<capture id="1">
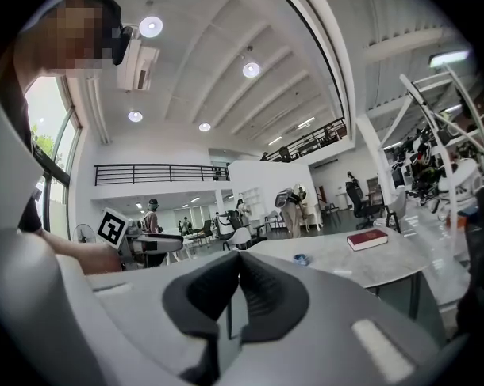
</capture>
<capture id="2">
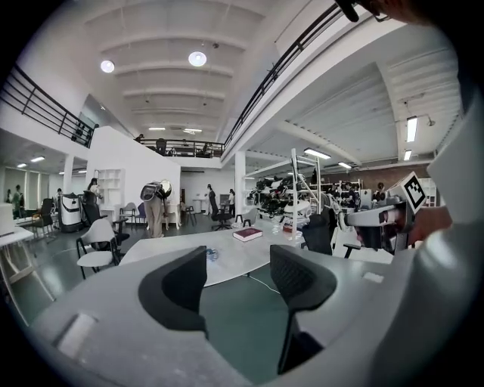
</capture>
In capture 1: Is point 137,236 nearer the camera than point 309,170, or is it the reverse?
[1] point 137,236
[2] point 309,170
1

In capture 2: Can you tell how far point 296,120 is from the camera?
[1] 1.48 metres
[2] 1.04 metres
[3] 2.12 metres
3

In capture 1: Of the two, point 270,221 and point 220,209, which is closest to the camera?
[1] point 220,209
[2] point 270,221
2

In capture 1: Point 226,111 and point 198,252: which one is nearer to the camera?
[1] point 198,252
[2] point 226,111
1

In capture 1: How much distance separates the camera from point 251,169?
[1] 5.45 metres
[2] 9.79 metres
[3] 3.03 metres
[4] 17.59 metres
1

